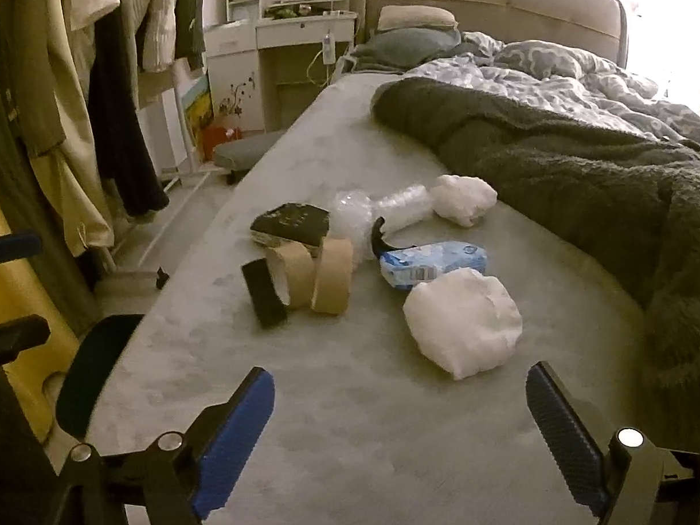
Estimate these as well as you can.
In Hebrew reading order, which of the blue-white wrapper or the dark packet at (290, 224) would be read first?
the blue-white wrapper
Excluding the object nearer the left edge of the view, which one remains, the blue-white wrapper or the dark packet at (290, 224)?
the blue-white wrapper
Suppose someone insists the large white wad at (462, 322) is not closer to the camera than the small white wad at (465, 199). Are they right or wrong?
wrong
